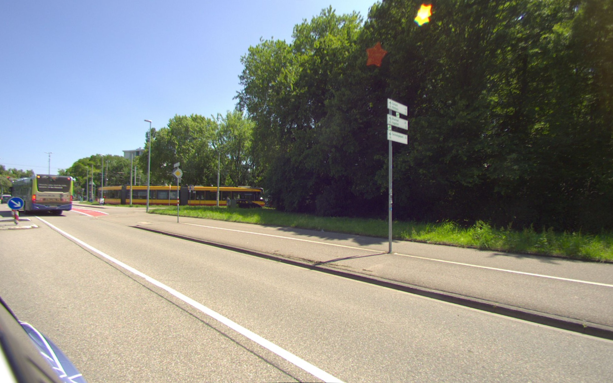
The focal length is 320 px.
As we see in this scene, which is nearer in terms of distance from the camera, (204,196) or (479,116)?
(479,116)

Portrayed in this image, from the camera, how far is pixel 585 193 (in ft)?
51.6

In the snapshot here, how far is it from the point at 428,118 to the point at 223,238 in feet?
36.0

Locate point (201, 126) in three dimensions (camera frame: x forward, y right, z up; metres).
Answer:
(67.75, -21.24, 13.15)

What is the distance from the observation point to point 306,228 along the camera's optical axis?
13.8 m

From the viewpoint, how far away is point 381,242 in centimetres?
1007

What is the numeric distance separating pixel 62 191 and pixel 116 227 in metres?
10.5

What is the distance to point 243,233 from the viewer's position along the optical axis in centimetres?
1307

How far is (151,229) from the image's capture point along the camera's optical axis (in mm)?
15802

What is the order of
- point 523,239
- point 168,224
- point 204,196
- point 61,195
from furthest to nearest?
1. point 204,196
2. point 61,195
3. point 168,224
4. point 523,239

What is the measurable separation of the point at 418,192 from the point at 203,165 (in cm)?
4975

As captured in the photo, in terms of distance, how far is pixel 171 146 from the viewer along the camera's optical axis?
63.4m

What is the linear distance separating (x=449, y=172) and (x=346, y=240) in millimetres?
8255

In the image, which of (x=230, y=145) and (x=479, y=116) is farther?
(x=230, y=145)

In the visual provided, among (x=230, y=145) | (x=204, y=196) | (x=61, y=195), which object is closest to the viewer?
(x=61, y=195)

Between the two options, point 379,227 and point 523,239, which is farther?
point 379,227

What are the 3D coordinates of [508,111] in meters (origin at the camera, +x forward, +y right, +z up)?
(17.81, 11.58, 4.30)

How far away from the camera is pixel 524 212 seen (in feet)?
49.3

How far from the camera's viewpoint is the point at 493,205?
1568 cm

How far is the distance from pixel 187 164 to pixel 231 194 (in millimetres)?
18491

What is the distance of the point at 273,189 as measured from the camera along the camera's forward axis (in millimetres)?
30807

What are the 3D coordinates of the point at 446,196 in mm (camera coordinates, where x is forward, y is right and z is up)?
(22783, 10360, -391)

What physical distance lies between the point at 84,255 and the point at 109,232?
740 cm
